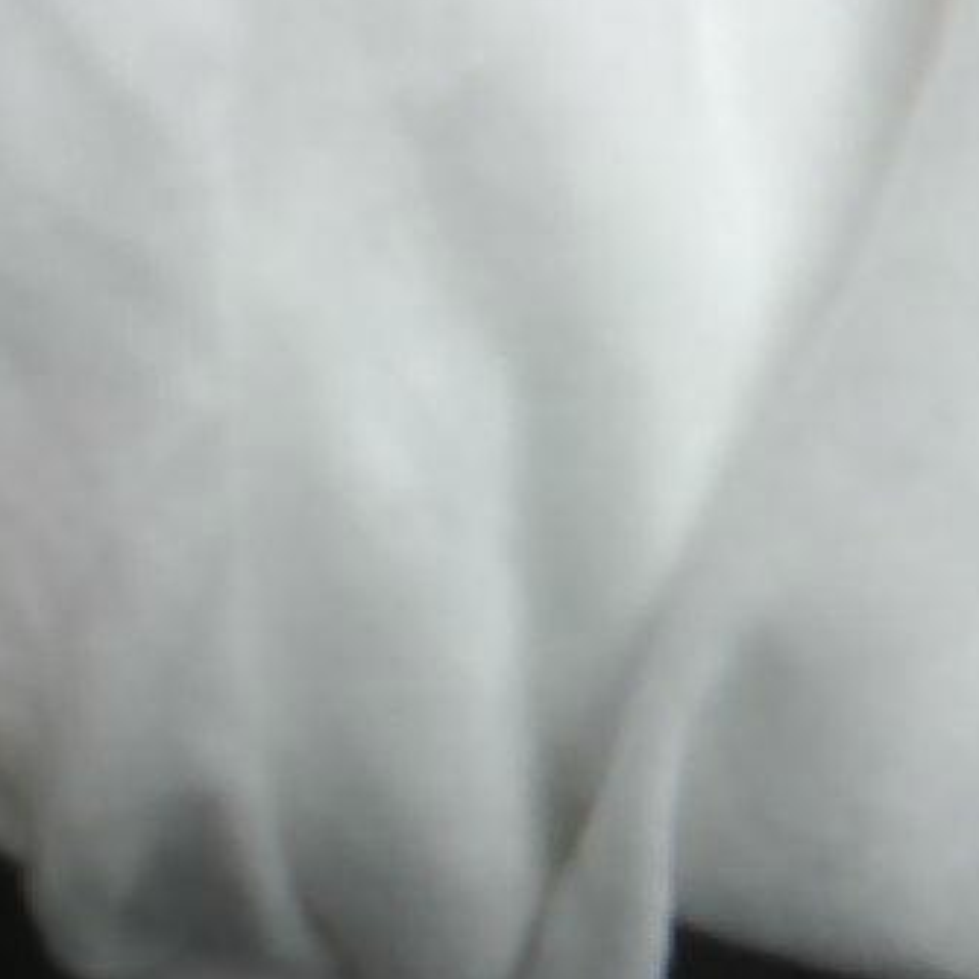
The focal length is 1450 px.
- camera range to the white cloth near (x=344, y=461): 0.085 metres.
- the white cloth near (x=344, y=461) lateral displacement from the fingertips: Left by 0.001 metres.
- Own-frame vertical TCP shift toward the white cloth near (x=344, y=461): Up.
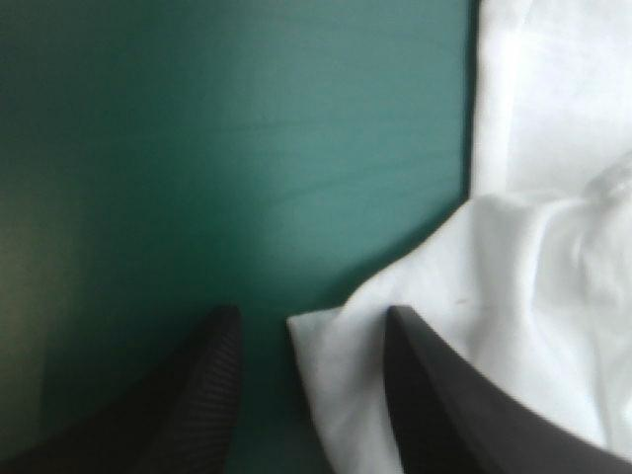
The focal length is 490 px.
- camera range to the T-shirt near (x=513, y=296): 0.134 metres.
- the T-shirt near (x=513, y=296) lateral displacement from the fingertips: Right by 0.053 metres.
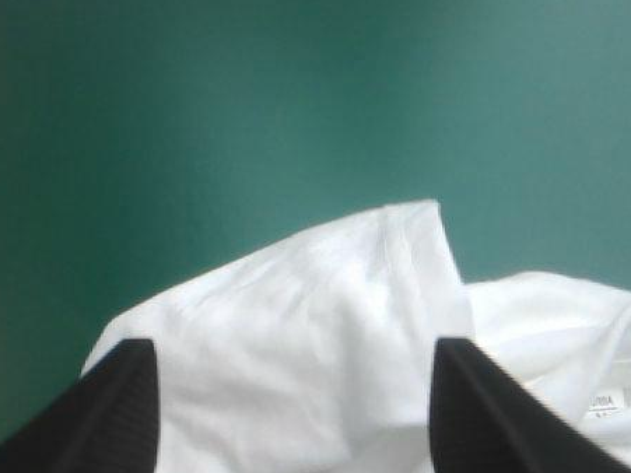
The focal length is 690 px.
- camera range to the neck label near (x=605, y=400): 0.240 metres.
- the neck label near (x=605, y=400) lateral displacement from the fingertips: Right by 0.107 metres.
